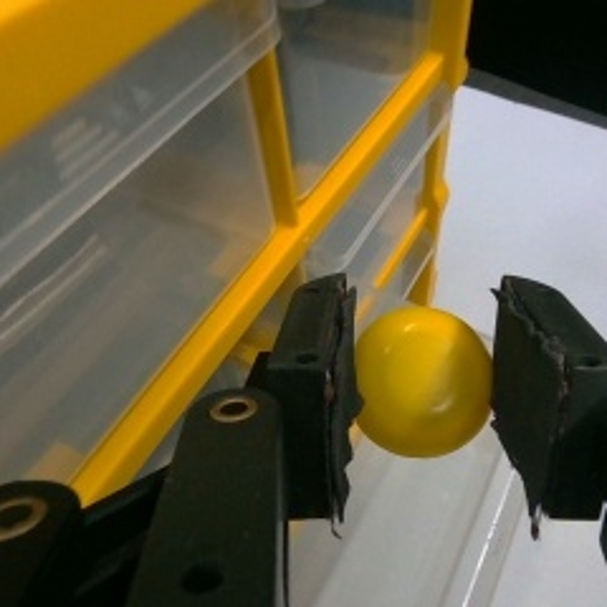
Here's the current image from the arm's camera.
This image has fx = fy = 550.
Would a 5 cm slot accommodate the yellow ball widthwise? Yes.
